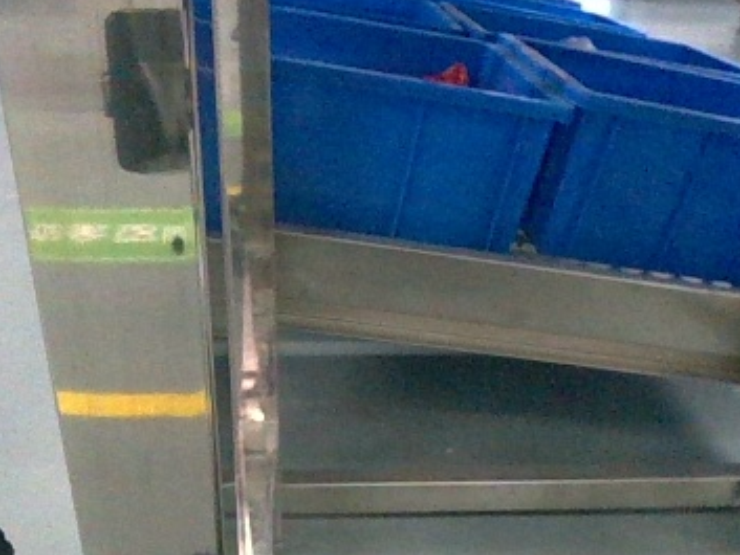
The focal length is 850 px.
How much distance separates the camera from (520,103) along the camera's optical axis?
82.7 centimetres

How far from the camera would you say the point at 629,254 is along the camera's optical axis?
92.7cm

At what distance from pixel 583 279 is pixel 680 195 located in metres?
0.133

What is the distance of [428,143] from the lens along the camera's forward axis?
0.840m

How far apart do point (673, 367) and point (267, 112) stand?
52.9cm

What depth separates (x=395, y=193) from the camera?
860 millimetres

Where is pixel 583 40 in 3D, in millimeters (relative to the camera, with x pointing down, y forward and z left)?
(-402, 1526, -361)

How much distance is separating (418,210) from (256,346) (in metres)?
0.237

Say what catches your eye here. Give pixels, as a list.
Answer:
- mirror-bright upright post [133,359]

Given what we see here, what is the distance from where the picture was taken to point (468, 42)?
1.115m

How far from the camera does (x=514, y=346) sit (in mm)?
907

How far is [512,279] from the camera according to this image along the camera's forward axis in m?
0.872

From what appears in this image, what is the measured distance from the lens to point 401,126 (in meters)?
0.829

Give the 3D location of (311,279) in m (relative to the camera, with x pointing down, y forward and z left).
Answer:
(0.003, 0.849, 0.061)
